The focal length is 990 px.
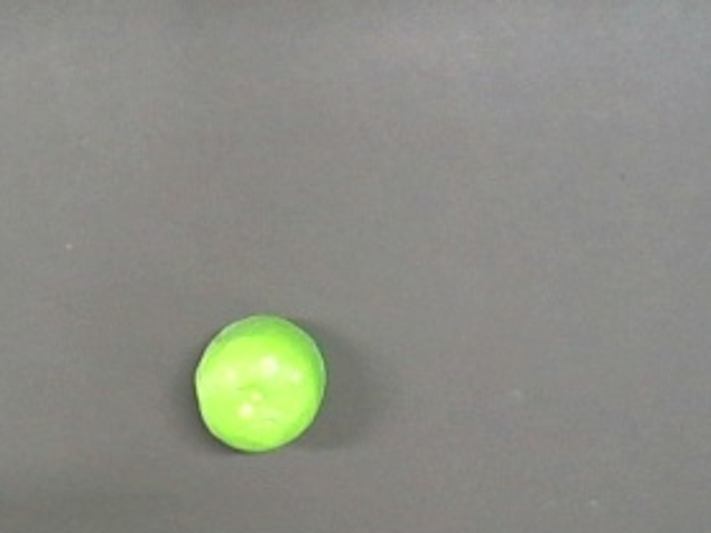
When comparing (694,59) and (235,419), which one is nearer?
(235,419)

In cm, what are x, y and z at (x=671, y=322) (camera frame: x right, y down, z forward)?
(19.5, 3.6, 62.3)

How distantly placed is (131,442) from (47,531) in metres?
0.083

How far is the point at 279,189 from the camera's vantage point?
606 millimetres

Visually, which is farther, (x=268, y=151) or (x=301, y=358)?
(x=268, y=151)

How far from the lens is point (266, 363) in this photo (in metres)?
0.552

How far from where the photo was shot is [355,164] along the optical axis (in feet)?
1.989

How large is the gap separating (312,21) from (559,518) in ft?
1.140

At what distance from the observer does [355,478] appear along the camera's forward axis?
62.6 cm

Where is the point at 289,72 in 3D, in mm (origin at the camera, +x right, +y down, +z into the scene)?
(-41, -116, 599)

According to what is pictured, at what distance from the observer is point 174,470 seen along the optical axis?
0.621 meters

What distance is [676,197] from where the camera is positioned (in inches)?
24.24

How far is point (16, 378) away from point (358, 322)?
0.718ft

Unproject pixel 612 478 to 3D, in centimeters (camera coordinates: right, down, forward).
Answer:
(16.3, 13.5, 63.2)

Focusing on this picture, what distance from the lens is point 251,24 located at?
1.955ft

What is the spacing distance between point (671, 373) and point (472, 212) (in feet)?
0.530

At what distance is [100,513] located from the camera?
2.040ft

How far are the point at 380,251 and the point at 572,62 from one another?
161 millimetres

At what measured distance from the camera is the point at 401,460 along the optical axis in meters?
0.626

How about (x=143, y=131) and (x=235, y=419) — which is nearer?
(x=235, y=419)

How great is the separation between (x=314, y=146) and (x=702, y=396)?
0.947 ft
